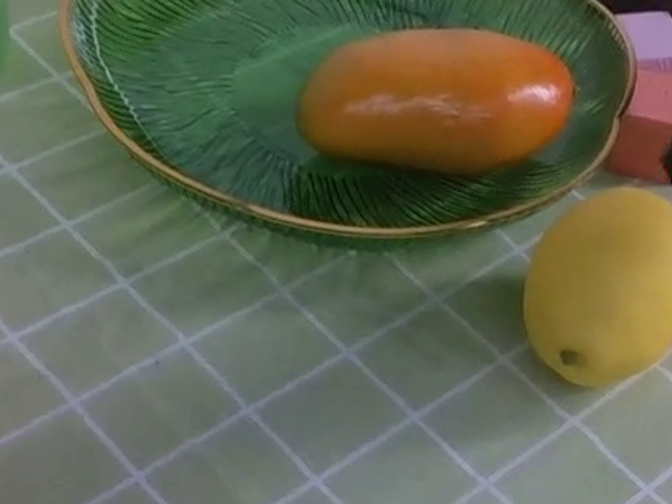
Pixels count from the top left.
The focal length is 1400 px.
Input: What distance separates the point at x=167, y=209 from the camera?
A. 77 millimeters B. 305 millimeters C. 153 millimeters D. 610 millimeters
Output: D
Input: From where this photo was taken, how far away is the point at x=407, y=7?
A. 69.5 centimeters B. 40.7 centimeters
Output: A
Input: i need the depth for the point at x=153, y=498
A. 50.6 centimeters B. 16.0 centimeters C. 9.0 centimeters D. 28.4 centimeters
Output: A
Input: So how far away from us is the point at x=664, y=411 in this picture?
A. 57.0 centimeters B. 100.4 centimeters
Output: A
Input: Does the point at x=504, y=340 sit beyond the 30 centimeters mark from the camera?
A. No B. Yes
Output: B
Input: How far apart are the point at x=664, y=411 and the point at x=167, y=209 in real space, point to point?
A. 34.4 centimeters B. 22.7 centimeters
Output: B
